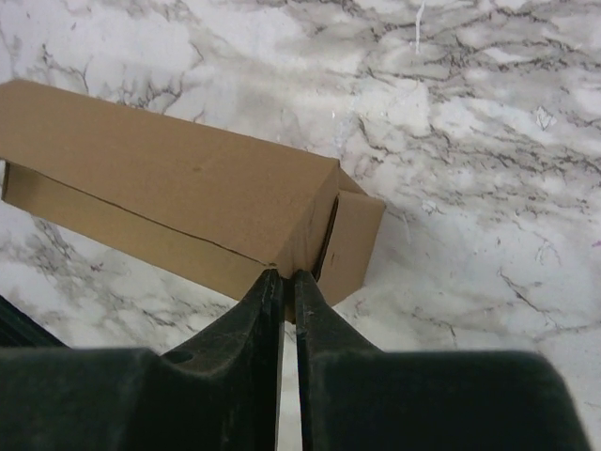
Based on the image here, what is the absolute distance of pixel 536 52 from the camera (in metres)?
0.196

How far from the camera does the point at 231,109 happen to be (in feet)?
0.867

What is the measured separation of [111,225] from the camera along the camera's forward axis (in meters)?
0.202

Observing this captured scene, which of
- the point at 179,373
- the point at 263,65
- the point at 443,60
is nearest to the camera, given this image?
the point at 179,373

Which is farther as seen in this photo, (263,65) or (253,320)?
(263,65)

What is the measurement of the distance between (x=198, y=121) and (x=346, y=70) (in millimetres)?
105

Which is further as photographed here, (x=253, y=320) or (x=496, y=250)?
(x=496, y=250)

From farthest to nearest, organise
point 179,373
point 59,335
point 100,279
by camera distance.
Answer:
point 59,335, point 100,279, point 179,373

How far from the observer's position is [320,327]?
3.55 inches

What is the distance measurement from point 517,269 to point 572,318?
0.033 metres

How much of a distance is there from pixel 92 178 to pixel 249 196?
63 mm

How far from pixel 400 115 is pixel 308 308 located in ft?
0.506

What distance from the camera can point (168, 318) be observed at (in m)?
0.291

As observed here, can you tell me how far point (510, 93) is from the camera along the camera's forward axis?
0.661 ft

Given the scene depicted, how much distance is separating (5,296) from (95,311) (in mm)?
112

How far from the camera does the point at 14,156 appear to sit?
0.553 feet

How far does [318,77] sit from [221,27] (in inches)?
3.10

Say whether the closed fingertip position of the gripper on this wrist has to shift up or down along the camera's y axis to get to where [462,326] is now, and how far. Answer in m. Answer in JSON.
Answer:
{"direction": "down", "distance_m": 0.034}

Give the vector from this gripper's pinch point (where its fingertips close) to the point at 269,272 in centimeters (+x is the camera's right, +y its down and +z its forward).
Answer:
(-0.6, -0.4, -1.4)

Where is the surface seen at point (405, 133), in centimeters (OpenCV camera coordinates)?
(5.7, -5.0, 22.2)

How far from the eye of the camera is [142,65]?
0.291 metres

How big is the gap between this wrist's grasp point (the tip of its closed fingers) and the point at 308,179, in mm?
38

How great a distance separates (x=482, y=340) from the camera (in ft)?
0.692

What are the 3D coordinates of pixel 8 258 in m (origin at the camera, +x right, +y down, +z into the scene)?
(-0.257, 0.030, 0.358)

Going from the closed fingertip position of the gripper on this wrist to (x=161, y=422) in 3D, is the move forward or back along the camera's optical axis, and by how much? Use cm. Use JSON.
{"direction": "back", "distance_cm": 11.7}

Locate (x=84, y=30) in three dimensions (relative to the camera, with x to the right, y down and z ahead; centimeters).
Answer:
(-16.6, -15.0, 31.2)

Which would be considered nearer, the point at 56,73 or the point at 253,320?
the point at 253,320
